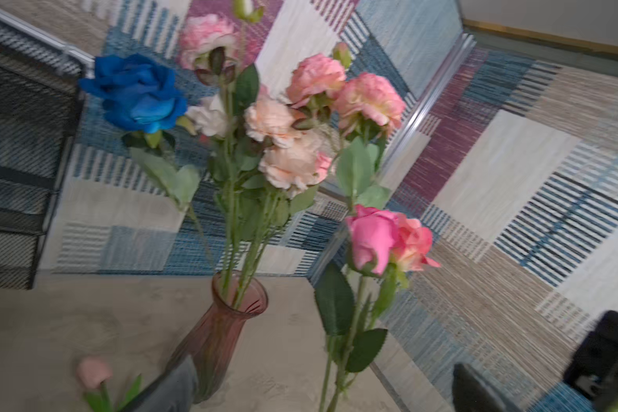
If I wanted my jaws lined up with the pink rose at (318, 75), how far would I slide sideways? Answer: Close to 0.8 cm to the left.
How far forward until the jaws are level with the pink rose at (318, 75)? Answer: 26.3 cm.
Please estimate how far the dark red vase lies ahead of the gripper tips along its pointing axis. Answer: Roughly 24.0 cm ahead of the tips.
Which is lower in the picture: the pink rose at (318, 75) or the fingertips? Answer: In the picture, the fingertips appear lower than the pink rose at (318, 75).
